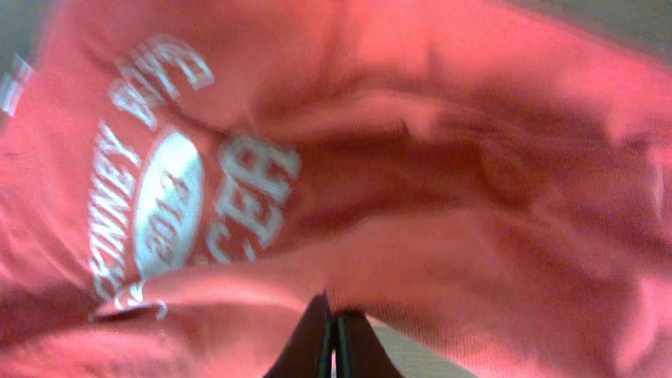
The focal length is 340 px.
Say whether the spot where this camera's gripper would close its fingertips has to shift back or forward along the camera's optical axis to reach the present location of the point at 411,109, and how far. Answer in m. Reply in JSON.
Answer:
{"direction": "forward", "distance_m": 0.102}

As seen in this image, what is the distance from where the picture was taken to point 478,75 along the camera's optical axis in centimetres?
18.7

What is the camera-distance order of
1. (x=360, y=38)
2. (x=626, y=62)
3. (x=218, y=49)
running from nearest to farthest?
(x=626, y=62) < (x=360, y=38) < (x=218, y=49)

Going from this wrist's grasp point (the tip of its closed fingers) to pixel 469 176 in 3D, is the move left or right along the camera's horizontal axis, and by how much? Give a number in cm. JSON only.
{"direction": "right", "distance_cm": 8.0}

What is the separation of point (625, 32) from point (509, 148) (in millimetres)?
72

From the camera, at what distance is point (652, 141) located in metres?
0.163

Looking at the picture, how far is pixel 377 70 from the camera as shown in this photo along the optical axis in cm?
20.3

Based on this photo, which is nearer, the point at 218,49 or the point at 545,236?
the point at 545,236

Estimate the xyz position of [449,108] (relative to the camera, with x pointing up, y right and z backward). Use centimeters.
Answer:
(4.5, 6.6, -19.3)

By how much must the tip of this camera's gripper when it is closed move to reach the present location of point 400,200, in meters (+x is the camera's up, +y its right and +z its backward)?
(0.027, 0.041, -0.112)

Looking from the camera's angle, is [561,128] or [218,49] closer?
[561,128]

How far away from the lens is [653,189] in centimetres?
16.4

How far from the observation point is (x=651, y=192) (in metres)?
0.165

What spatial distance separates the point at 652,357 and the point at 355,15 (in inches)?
9.57

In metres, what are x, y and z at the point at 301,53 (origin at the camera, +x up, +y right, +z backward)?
(0.086, -0.020, -0.216)

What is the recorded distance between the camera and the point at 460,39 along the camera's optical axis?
0.609ft

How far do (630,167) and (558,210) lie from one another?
38 millimetres

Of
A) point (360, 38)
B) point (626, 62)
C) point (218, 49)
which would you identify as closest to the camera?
point (626, 62)

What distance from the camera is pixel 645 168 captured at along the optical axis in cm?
16.6

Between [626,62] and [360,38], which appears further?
[360,38]

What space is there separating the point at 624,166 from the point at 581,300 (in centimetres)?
7.3

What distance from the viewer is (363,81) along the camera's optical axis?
0.207 meters

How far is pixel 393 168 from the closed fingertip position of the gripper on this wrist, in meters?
0.129

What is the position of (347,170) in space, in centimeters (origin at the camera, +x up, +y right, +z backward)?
(1.1, 0.9, -21.7)

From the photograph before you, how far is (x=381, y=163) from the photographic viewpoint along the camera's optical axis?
0.212 meters

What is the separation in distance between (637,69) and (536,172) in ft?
0.208
